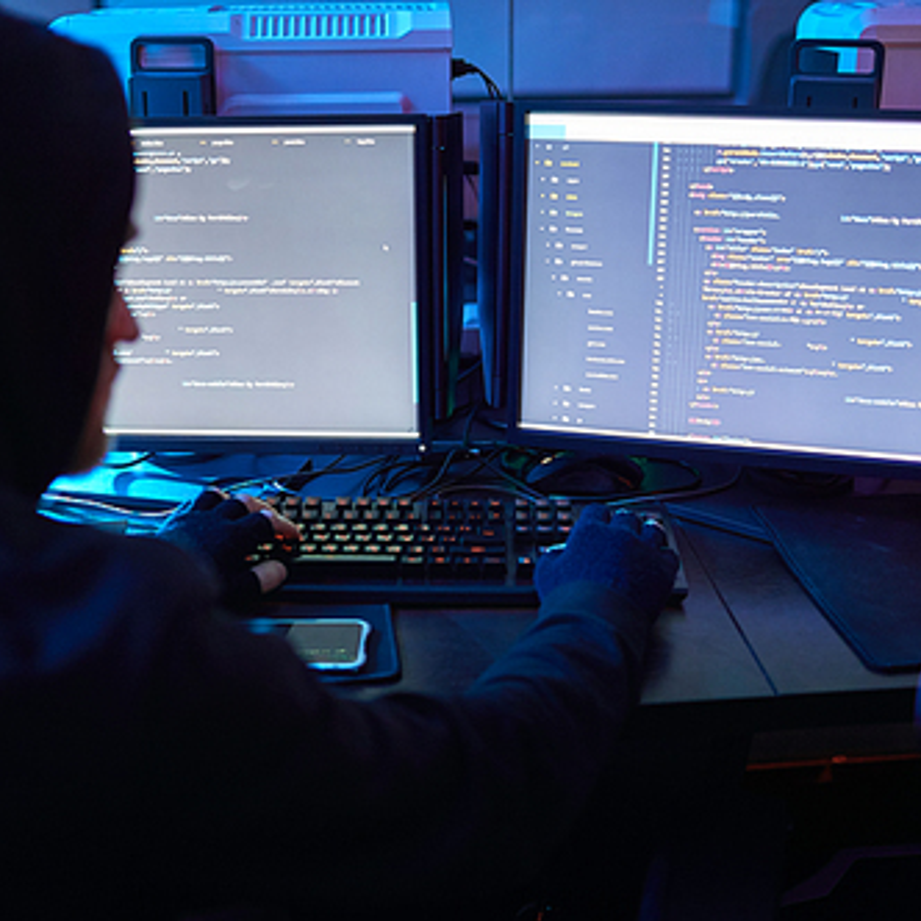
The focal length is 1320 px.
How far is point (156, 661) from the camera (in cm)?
77.8
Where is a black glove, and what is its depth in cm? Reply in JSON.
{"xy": [614, 558], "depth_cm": 110.7}
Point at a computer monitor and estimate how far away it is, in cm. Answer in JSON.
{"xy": [281, 287], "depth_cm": 130.1}
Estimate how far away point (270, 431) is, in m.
1.354
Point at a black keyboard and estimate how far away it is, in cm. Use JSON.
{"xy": [423, 547], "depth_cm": 119.1}
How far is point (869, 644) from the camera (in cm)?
107.2
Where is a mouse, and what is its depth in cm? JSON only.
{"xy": [586, 475], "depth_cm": 141.3}
